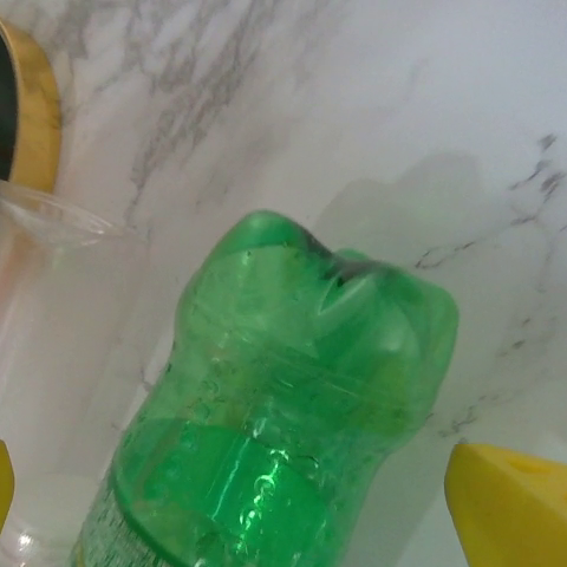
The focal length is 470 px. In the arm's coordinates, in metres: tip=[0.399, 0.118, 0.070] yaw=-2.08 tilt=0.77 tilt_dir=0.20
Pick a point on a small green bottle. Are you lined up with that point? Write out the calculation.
Small green bottle: pixel (286, 390)
Going straight down, the gripper lands at: (229, 466)
Offset right in the image ≈ 0.014 m
Offset up in the image ≈ 0.016 m
Image right, in the arm's axes = (cos(yaw), sin(yaw)) = (cos(-2.08), sin(-2.08)) = (-0.487, -0.873)
Image up, in the arm's axes = (-sin(yaw), cos(yaw)) = (0.873, -0.487)
Move = offset right × image right + offset up × image up = 0.014 × (-0.487, -0.873) + 0.016 × (0.873, -0.487) = (0.007, -0.020) m
New position = tip + move = (0.399, 0.118) + (0.007, -0.020) = (0.406, 0.098) m
Length of the move = √(0.007² + (-0.020)²) = 0.021 m
Lined up (within 0.02 m)? 0.021 ≥ 0.02, so no
